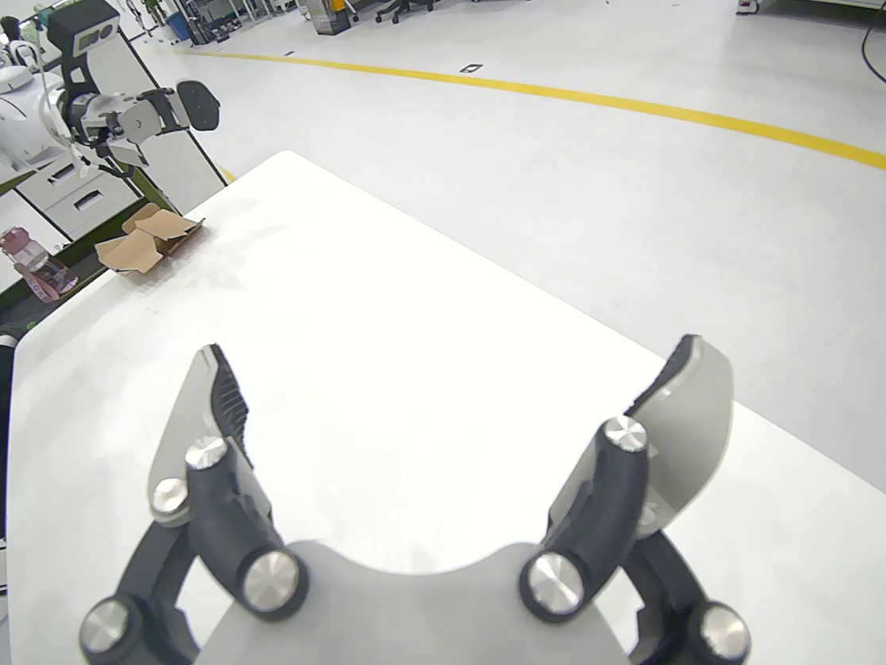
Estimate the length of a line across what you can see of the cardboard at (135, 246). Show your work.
Actual size ≈ 12.9 cm
Opposite edges: (108, 267), (177, 214)
Size in the image = √((177 - 108)² + (267 - 214)²) = 87 px
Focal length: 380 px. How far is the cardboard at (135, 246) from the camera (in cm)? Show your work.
Distance = focal length × actual size / size in the image = 380 × 12.9 / 87 = 56.3 cm
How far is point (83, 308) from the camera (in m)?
0.580
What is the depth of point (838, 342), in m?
0.839
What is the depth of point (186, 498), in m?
0.075
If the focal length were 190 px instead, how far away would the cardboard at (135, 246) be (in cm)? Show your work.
Distance = focal length × actual size / size in the image = 190 × 12.9 / 87 = 28.2 cm
